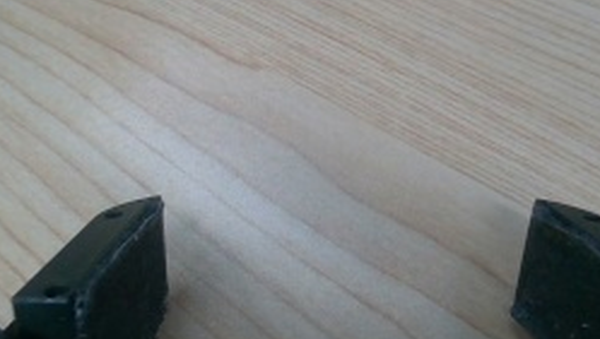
1. How far is the surface at (550, 54) from the surface at (307, 253)?
approx. 8.7 centimetres
2. Compare the surface at (234, 44) with the surface at (524, 308): which one is closer to the camera?
the surface at (524, 308)
3. In this picture, how far from the camera is the surface at (550, 54)?
approx. 14.2 centimetres
4. Estimate the true distance between the surface at (46, 138) and the surface at (524, 308).
approx. 11.1 centimetres
5. What distance is the surface at (102, 157) from the camera at?
approx. 12.1 centimetres
6. Is the camera more than 20 centimetres away from the surface at (307, 253)?
nope
